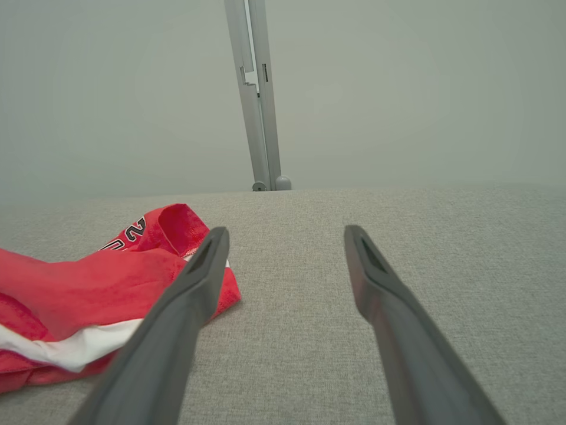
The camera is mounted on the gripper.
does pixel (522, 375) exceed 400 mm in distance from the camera no
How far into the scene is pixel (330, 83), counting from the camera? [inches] 24.1
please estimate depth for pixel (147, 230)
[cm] 26.7
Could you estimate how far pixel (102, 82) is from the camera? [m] 0.638
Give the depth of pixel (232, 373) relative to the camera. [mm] 197
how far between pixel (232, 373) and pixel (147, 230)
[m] 0.148
